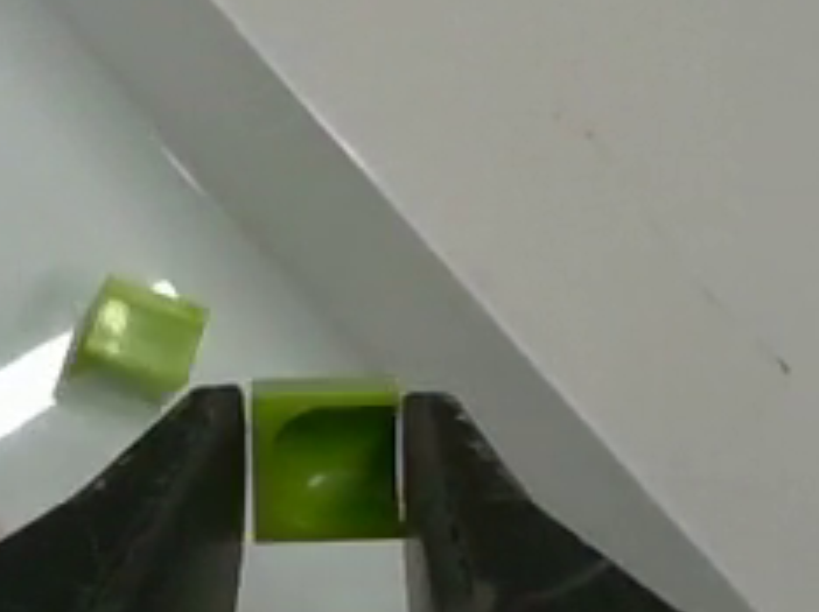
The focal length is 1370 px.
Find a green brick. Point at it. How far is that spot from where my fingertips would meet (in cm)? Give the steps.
Where the fingertips would meet: at (339, 420), depth ≈ 14.9 cm
Green brick: at (327, 435), depth ≈ 14.8 cm
Forward = object depth - fingertip depth = 14.8 - 14.9 = -0.1 cm
Right of the fingertips ≈ -0.1 cm
Down from the fingertips ≈ 0.1 cm
Total distance = sqrt(forward^2 + right^2 + down^2) = sqrt((-0.1)^2 + (-0.1)^2 + 0.1^2) = 0.2 cm
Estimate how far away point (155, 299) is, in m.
0.204
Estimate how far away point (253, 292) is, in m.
0.227
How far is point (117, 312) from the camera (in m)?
0.201
